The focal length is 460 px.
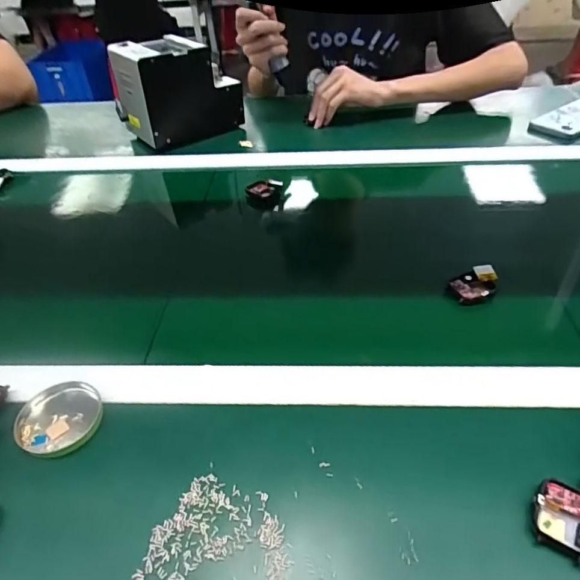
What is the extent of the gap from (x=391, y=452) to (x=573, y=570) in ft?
0.419

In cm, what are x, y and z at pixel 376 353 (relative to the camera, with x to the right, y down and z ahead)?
(9.0, 6.6, 47.4)

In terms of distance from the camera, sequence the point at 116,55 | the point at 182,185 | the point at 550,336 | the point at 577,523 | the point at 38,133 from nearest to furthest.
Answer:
the point at 577,523, the point at 550,336, the point at 116,55, the point at 182,185, the point at 38,133

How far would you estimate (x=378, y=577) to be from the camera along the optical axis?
28.8 cm

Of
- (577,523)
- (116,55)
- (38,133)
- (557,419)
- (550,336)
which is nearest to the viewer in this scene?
(577,523)

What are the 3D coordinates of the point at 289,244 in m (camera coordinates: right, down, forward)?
(-0.002, -0.106, 1.066)

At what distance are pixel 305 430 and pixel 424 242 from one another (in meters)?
0.916

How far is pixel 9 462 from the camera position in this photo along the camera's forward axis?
34.9 cm

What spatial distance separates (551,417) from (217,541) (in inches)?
10.68

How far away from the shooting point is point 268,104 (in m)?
0.987

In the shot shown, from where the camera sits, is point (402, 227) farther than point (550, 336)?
Yes

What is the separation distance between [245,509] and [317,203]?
2.774 feet

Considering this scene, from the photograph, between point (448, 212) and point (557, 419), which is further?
point (448, 212)

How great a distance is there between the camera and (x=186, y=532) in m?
0.311

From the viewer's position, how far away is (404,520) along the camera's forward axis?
1.018ft

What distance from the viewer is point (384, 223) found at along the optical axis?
1.158 metres

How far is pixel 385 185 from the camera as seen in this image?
1134mm

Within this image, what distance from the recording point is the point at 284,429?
1.200 feet

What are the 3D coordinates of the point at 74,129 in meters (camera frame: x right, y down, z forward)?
(-0.410, -0.305, 0.872)

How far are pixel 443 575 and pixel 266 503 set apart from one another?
12.2 cm

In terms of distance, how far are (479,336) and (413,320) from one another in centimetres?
6.5

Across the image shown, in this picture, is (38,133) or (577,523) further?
(38,133)

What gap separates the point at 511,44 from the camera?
832mm
